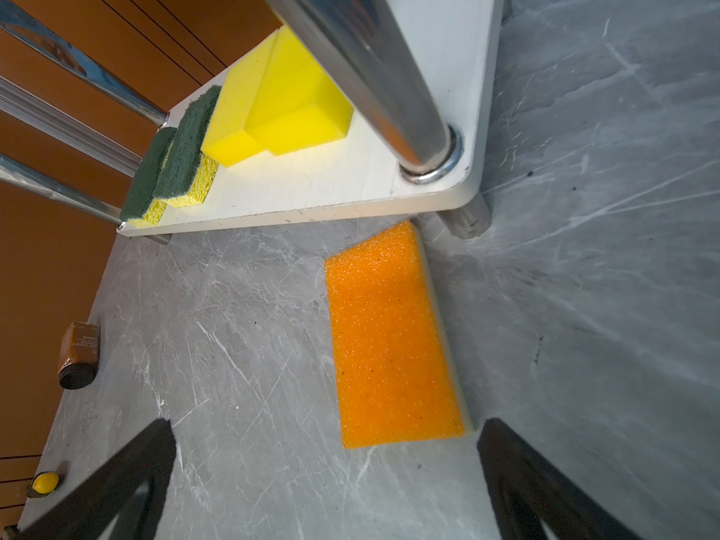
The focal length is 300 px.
Operator: What is the Euclidean distance between pixel (564, 297) and pixel (117, 148)?
1) 9.3 inches 2) 74.2 inches 3) 18.6 inches 4) 37.1 inches
Robot: 4) 37.1 inches
Operator: Is the camera more than 2.5 inches away from pixel (605, 227)?
1) Yes 2) No
Robot: 1) Yes
Operator: Which sits in front relative to the camera, pixel (117, 148) or pixel (382, 74)?
1) pixel (382, 74) 2) pixel (117, 148)
Robot: 1) pixel (382, 74)
Operator: Of the two, pixel (382, 429) and pixel (84, 356), which one is farther back?
1) pixel (84, 356) 2) pixel (382, 429)
Robot: 1) pixel (84, 356)
Operator: Pixel (564, 297) vs pixel (663, 524), which is nearer the lens?
1) pixel (564, 297) 2) pixel (663, 524)
Robot: 2) pixel (663, 524)
